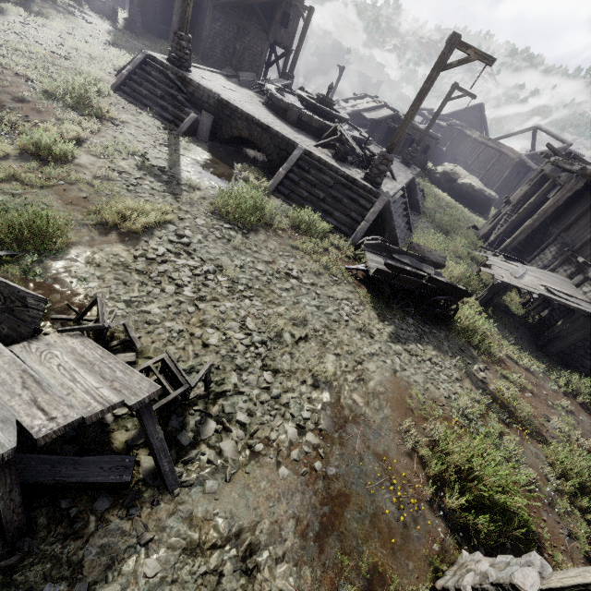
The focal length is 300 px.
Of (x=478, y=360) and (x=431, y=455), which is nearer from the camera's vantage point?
(x=431, y=455)

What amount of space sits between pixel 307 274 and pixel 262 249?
1.38 m

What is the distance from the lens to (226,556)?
10.5ft

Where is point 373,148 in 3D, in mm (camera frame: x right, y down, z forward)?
(5083, -9595, 19250)

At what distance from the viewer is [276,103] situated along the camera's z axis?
46.2 feet

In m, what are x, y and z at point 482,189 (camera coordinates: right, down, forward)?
(16.29, -9.21, 25.73)

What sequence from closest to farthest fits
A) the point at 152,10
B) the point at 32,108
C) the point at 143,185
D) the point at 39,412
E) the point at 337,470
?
the point at 39,412 < the point at 337,470 < the point at 143,185 < the point at 32,108 < the point at 152,10

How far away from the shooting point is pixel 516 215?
1525 cm

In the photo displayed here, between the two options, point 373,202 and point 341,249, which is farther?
point 373,202

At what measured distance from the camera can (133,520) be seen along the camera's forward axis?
10.2 feet

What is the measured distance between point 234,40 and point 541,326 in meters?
29.8

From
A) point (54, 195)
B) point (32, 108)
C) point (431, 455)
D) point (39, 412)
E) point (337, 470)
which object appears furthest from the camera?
point (32, 108)

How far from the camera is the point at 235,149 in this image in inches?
508

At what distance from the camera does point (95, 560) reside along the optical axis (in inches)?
110

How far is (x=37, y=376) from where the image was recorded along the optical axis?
309 cm

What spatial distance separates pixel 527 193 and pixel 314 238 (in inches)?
576

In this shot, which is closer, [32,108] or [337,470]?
[337,470]

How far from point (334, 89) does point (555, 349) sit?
113 feet

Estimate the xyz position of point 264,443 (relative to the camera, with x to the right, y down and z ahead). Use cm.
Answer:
(-44, 212, 422)

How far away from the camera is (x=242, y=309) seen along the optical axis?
598 cm

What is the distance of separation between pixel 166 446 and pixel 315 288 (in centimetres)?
499

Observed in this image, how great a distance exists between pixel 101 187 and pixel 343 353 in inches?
269

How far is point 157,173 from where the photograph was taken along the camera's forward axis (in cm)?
858
